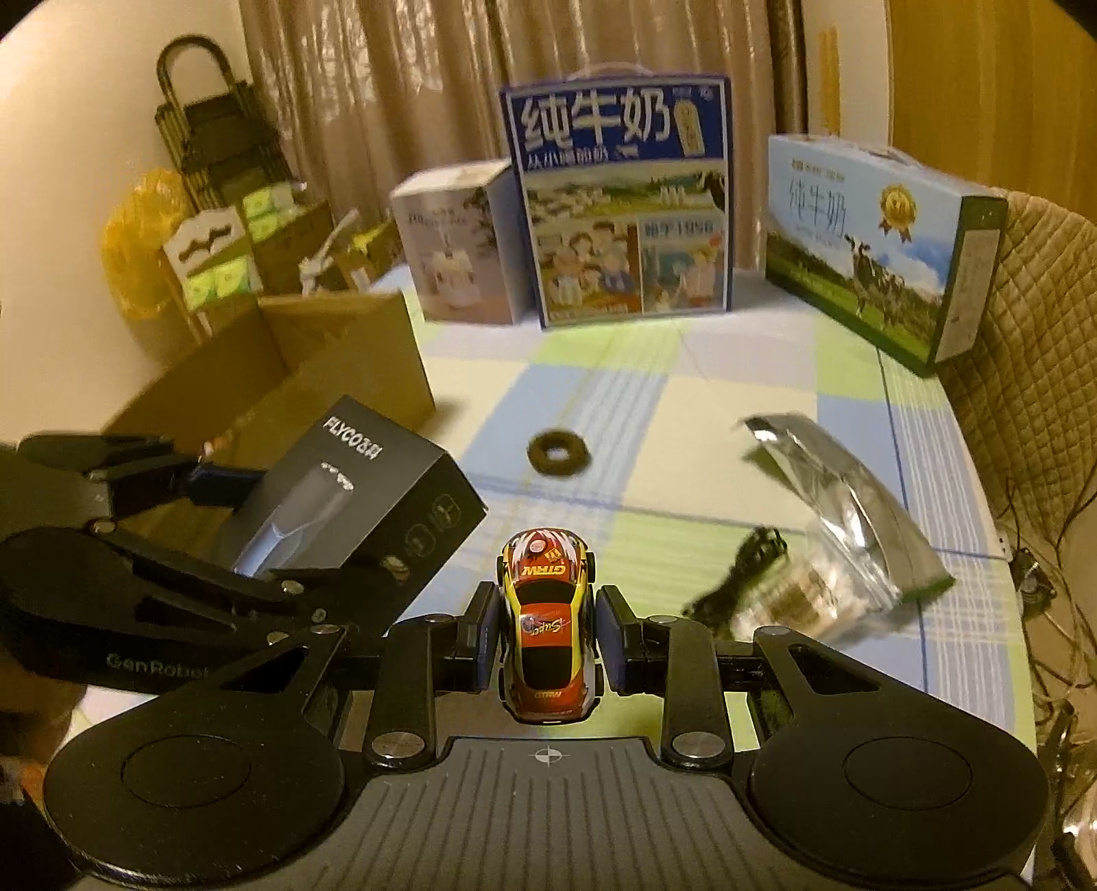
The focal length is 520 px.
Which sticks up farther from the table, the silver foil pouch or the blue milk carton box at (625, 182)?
the blue milk carton box
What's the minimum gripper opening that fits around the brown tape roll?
4.9 centimetres
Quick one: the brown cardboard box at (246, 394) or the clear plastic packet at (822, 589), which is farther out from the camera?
the brown cardboard box
